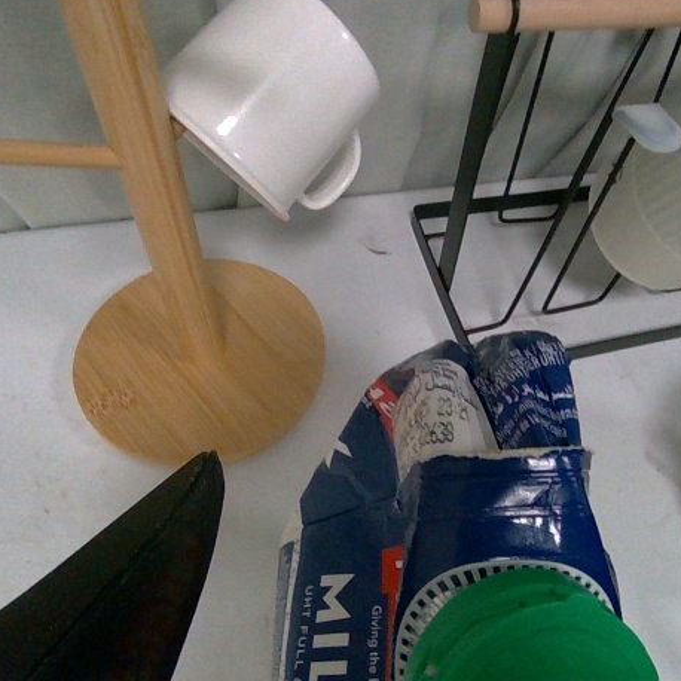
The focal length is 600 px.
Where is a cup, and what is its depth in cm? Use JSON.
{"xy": [274, 85], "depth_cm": 20.8}
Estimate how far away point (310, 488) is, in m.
0.166
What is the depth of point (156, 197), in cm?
21.2
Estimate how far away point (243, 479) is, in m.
0.284
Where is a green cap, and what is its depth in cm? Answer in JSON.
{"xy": [525, 625], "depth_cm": 6.3}
